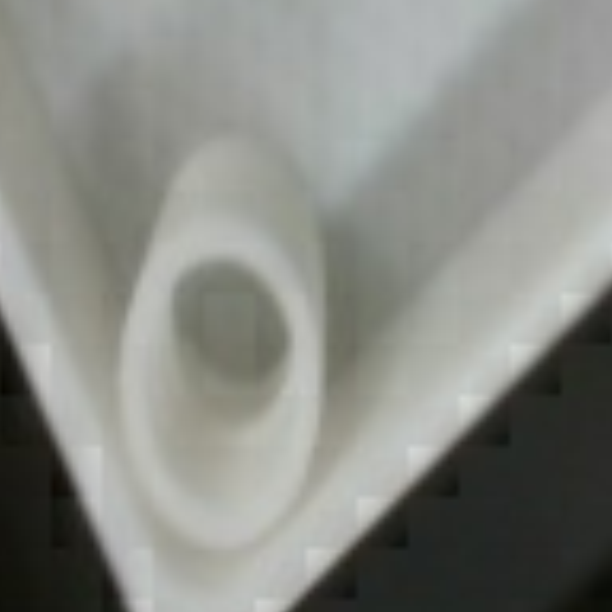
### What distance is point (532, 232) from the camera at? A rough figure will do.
About 18 centimetres

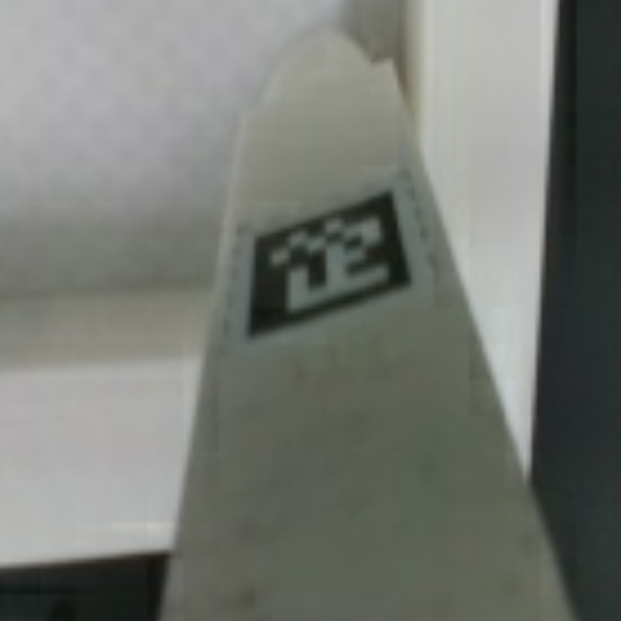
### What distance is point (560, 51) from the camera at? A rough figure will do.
About 17 centimetres

